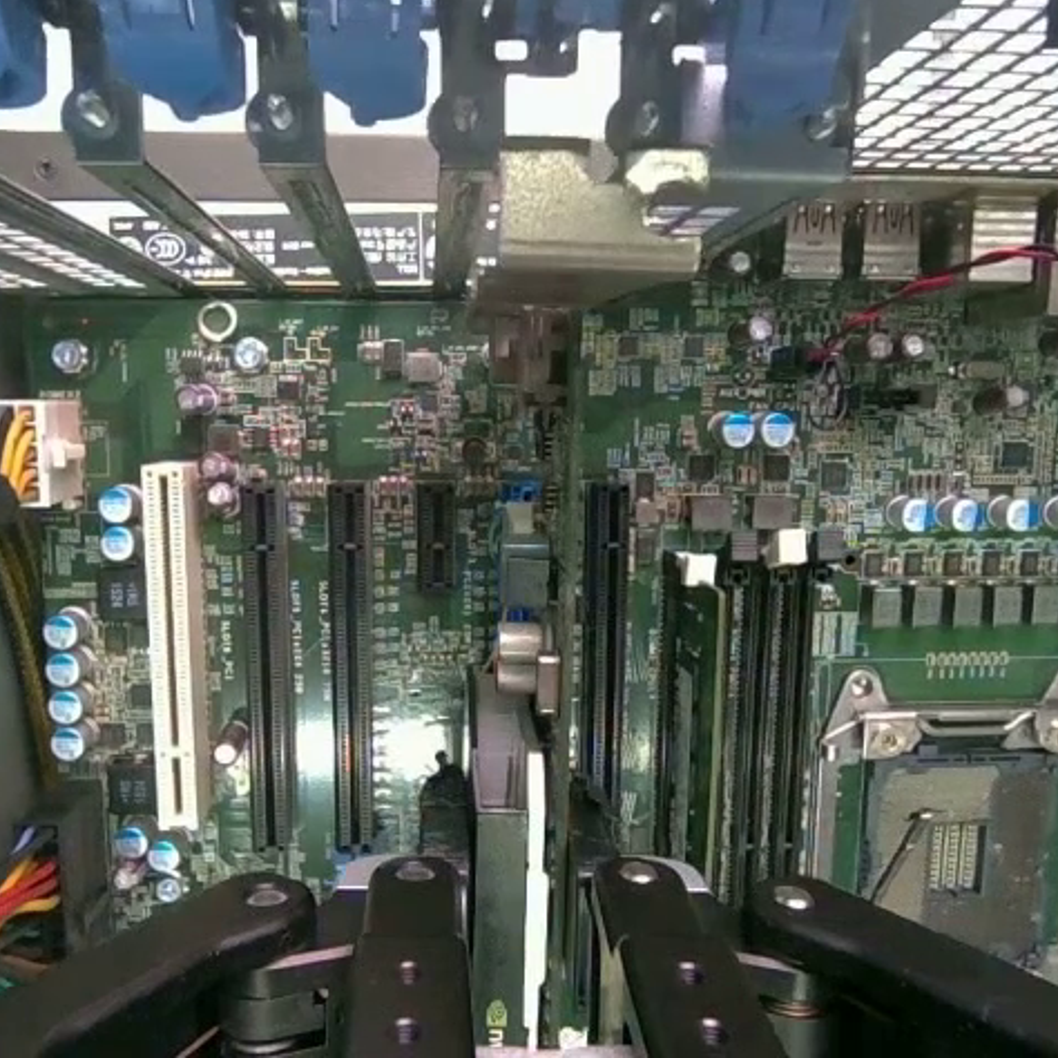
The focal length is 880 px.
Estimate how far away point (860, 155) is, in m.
0.161
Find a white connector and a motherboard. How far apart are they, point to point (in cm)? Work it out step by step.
White connector: at (170, 483), depth ≈ 19.5 cm
Motherboard: at (686, 572), depth ≈ 20.0 cm
Gap across the image ≈ 11.7 cm
Depth gap = 20.0 - 19.5 = 0.5 cm
Distance = √(gap across the image² + depth gap²) = √(11.7² + 0.5²) = 11.7 cm
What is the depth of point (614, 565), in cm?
21.1
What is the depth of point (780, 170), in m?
0.101
